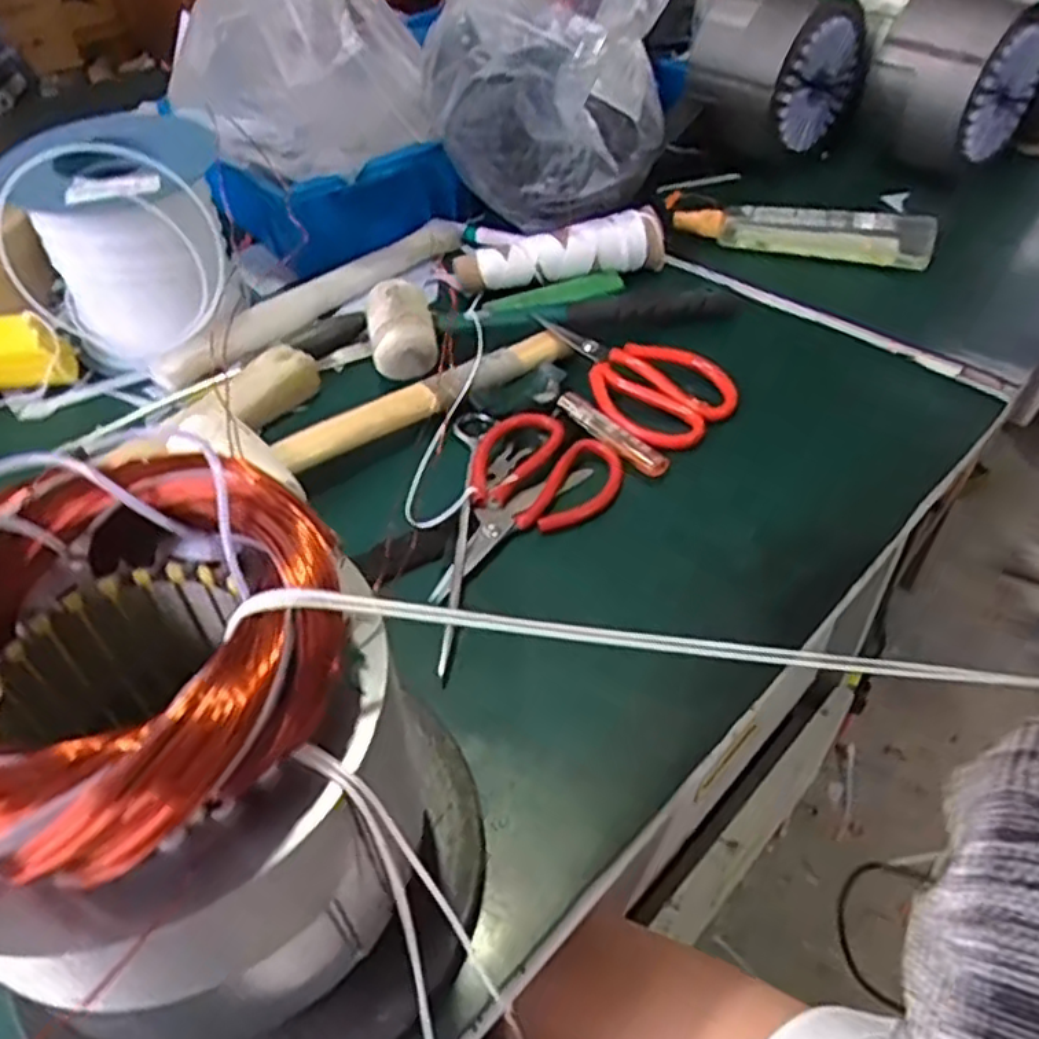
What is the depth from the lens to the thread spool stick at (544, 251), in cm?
70.5
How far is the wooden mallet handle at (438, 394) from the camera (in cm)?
58.4
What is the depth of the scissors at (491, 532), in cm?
51.4
